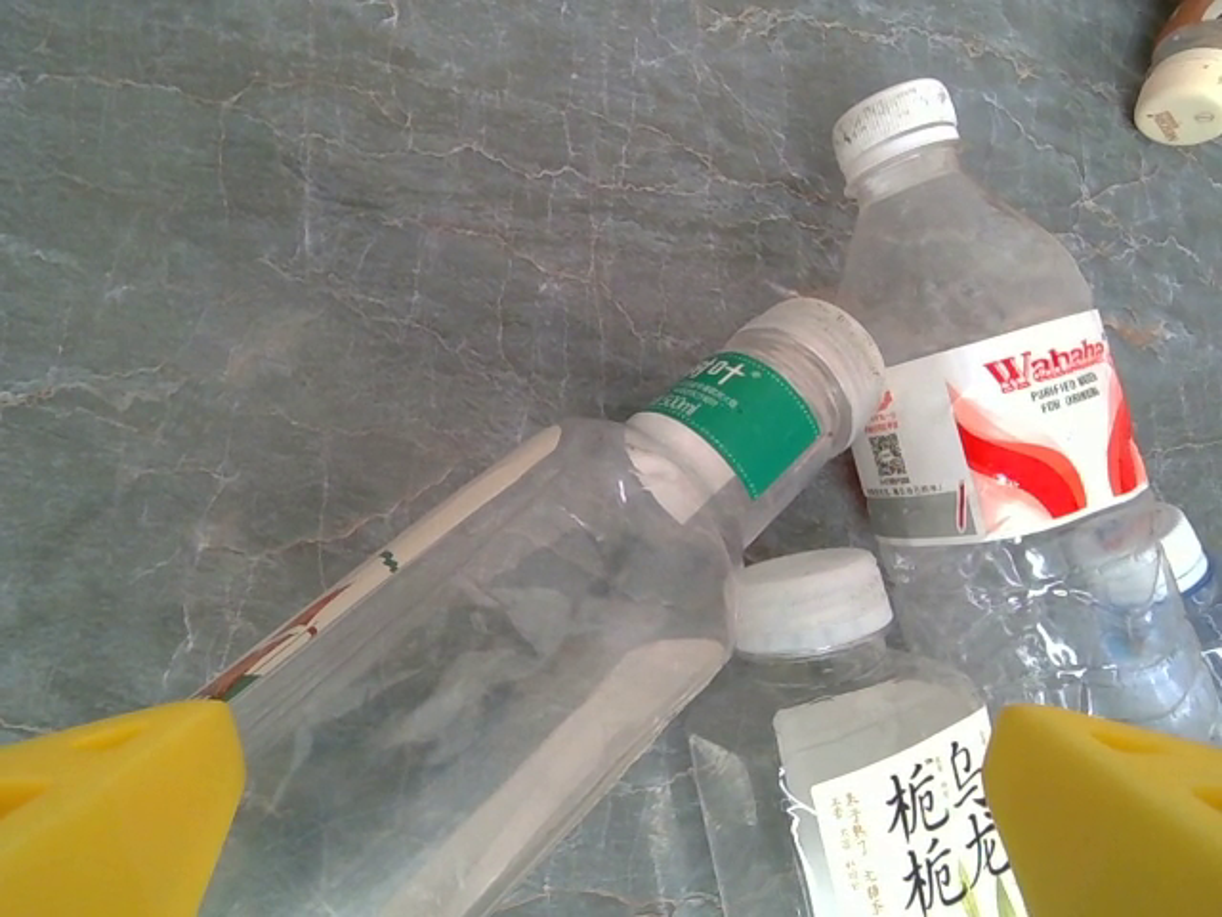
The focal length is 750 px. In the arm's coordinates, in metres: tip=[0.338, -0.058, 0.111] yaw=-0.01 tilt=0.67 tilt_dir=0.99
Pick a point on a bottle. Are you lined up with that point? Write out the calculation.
Bottle: pixel (430, 740)
Spot straight below the gripper: (514, 676)
Gap right in the image: about -0.015 m
Gap up in the image: about -0.009 m
Image right, in the arm's axes = (cos(yaw), sin(yaw)) = (cos(-0.01), sin(-0.01)) = (1.000, -0.010)
Image up, in the arm's axes = (-sin(yaw), cos(yaw)) = (0.010, 1.000)
Move = gap right * image right + gap up * image up = -0.015 * (1.000, -0.010) + (-0.009) * (0.010, 1.000) = (-0.015, -0.009) m
Goal = tip + move = (0.338, -0.058) + (-0.015, -0.009) = (0.323, -0.067) m
Distance to move = sqrt((-0.015)^2 + (-0.009)^2) = 0.017 m
Lined up (within 0.02 m)? 0.017 < 0.02, so yes
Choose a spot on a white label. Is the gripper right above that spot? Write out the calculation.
White label: pixel (999, 438)
Spot straight below the gripper: (514, 676)
Gap right in the image: about 0.121 m
Gap up in the image: about 0.048 m
Image right, in the arm's axes = (cos(yaw), sin(yaw)) = (cos(-0.01), sin(-0.01)) = (1.000, -0.010)
Image up, in the arm's axes = (-sin(yaw), cos(yaw)) = (0.010, 1.000)
Move = gap right * image right + gap up * image up = 0.121 * (1.000, -0.010) + 0.048 * (0.010, 1.000) = (0.121, 0.047) m
Goal = tip + move = (0.338, -0.058) + (0.121, 0.047) = (0.459, -0.011) m
Distance to move = sqrt(0.121^2 + 0.047^2) = 0.130 m
Lined up (within 0.02 m)? 0.130 >= 0.02, so no
